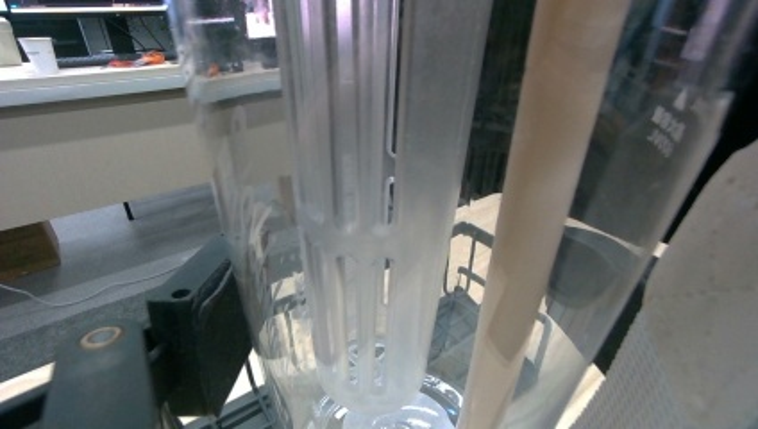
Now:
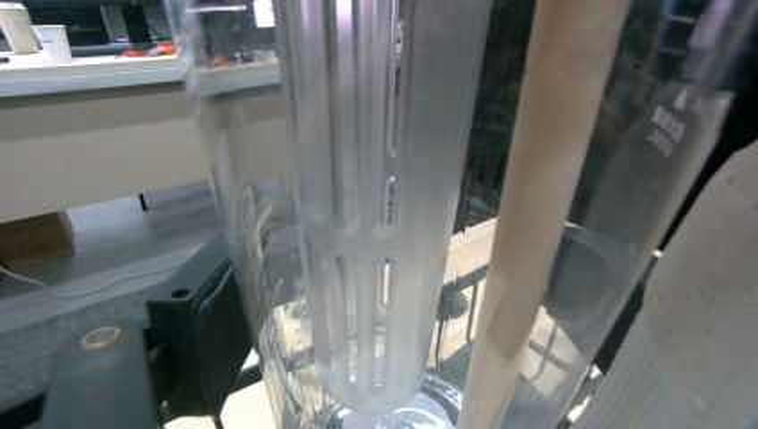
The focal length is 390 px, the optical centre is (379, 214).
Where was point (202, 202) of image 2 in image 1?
[189, 211]
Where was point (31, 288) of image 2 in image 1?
[18, 299]
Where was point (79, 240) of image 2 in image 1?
[65, 251]
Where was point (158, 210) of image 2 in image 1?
[144, 219]
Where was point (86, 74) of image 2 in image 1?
[76, 84]
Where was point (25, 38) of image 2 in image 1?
[8, 51]
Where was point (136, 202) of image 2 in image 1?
[122, 212]
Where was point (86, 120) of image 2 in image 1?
[74, 130]
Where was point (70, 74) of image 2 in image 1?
[60, 84]
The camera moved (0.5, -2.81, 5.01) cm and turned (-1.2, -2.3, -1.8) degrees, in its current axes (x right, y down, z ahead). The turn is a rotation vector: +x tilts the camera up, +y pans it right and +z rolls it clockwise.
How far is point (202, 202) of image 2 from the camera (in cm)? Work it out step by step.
Same point in image 1: (189, 211)
Lens distortion: small
Without the rotation = (189, 211) rotated by (1.2, 2.3, 1.8) degrees = (208, 197)
Parallax in x = 208 - 202 = 6 px, too small to triangulate
Estimated depth ≈ 193.5 cm
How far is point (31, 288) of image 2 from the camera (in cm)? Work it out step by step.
Same point in image 1: (18, 299)
Lens distortion: small
Without the rotation = (18, 299) rotated by (1.2, 2.3, 1.8) degrees = (45, 277)
Parallax in x = 45 - 31 = 14 px
Pixels from centre = 45 - 379 = -334 px
Depth = (focal length · move right - pixels from centre · move ahead) / parallax = (390 · 0.5 - (-334) · 5.01) / 14 = (195 - (-1673.34)) / 14 = 1868.34 / 14 = 133.5 cm
